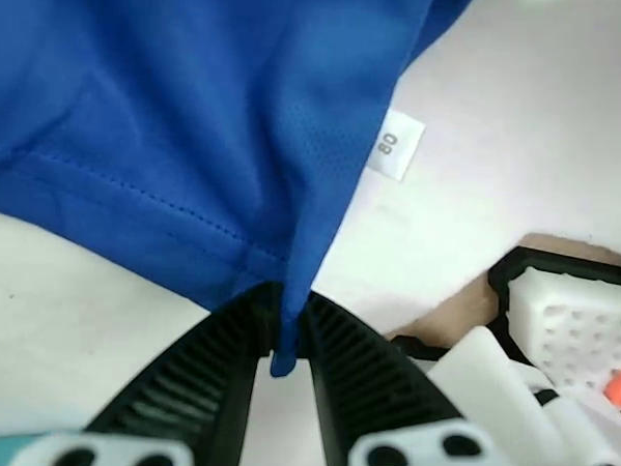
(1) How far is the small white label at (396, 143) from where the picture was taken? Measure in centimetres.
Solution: ~13.7 centimetres
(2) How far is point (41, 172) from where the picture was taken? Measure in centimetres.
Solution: ~12.3 centimetres
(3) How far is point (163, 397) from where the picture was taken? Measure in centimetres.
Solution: ~8.8 centimetres
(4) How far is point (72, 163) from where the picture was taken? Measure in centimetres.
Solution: ~12.3 centimetres
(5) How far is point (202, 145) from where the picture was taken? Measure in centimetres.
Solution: ~12.2 centimetres
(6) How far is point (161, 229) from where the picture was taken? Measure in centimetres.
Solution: ~13.3 centimetres
